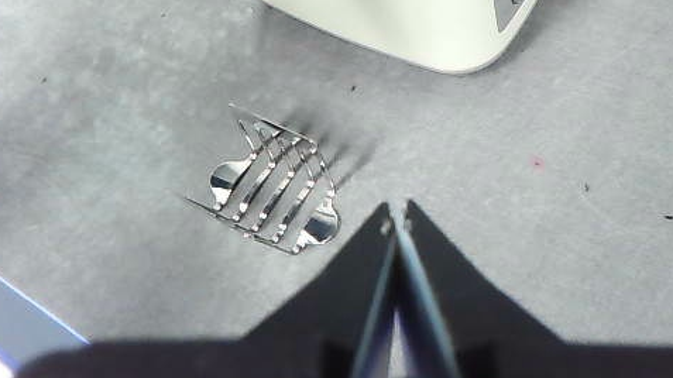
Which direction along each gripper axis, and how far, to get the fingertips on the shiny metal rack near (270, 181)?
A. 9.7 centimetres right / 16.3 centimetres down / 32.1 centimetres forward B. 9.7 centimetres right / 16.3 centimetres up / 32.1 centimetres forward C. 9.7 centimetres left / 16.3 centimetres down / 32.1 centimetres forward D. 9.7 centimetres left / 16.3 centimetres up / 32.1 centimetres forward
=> C
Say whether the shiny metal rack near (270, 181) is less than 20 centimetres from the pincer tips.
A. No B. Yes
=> A
